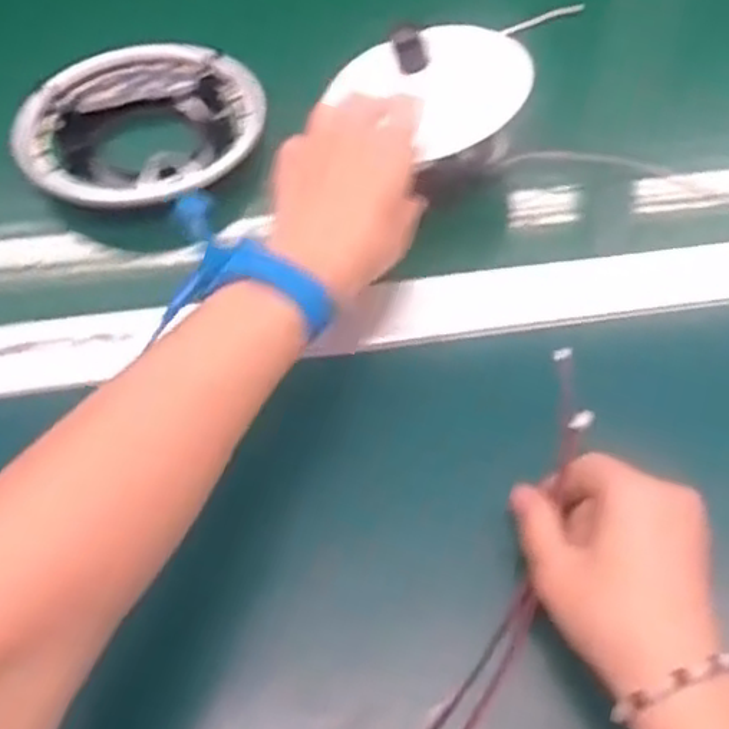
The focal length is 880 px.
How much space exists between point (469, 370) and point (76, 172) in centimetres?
25.7

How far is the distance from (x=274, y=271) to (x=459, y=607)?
187 millimetres

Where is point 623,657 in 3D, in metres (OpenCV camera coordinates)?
(0.098, 0.107, 0.336)

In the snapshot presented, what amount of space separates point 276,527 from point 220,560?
0.090ft

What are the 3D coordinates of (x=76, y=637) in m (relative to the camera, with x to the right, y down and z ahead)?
(-0.086, 0.082, 0.312)

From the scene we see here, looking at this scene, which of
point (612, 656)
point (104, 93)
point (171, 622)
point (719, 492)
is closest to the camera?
point (612, 656)

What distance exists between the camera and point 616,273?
50.3 cm

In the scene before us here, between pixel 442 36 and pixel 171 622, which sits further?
pixel 442 36

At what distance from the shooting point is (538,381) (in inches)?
18.01

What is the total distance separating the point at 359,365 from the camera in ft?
1.464

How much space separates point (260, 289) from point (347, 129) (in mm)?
112

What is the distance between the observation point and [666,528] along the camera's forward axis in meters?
0.347

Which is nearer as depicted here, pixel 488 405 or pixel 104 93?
pixel 488 405

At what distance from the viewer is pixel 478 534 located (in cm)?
45.3

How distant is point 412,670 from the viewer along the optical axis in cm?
43.9

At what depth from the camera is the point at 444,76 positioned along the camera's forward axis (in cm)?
49.5

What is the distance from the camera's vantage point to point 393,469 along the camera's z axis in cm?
45.0

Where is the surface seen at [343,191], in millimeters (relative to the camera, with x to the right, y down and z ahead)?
(-9, -87, 438)

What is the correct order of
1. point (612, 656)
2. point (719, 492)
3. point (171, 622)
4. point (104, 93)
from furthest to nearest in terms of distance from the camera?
point (104, 93) → point (719, 492) → point (171, 622) → point (612, 656)

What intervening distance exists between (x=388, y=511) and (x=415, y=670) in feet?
0.237

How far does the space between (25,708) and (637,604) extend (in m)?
0.205

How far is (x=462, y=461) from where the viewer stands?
0.455 metres
